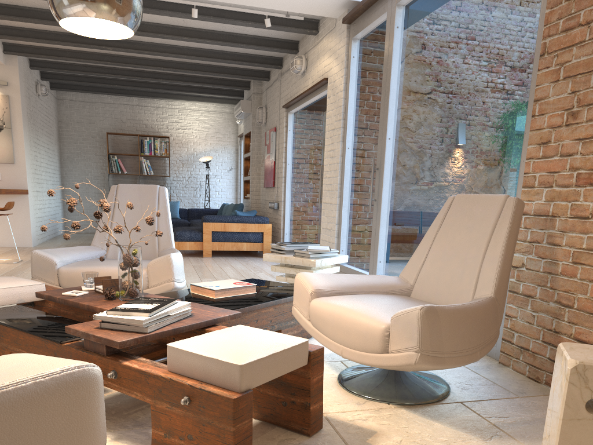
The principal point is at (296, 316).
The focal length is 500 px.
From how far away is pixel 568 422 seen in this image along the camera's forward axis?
1.44 m

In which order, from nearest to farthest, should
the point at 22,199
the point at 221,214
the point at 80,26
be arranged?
the point at 80,26 < the point at 22,199 < the point at 221,214

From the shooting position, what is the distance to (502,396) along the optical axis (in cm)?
254

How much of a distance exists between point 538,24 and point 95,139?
1044 cm

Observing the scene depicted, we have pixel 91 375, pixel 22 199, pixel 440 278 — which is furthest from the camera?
pixel 22 199

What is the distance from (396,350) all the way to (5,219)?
8.07 metres

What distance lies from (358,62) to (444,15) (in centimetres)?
165

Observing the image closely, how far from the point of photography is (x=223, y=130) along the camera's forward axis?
467 inches

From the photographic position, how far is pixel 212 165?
471 inches

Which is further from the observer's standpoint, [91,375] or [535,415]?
[535,415]

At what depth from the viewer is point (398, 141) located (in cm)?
443

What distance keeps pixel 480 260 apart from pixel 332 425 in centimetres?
115

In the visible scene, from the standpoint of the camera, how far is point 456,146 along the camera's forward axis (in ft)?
11.8

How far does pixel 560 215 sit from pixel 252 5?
4198 millimetres

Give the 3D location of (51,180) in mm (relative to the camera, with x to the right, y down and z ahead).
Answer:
(-4857, -2695, 9999)

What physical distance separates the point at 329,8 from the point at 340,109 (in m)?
0.98

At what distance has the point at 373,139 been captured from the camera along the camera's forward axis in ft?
16.1

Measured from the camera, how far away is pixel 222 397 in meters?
1.61

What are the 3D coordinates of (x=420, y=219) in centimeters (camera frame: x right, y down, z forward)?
(101, -79, 410)

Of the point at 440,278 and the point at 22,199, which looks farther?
the point at 22,199

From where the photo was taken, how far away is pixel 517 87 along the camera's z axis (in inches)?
117

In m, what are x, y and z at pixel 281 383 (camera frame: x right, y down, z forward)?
(-0.06, 0.27, 2.05)
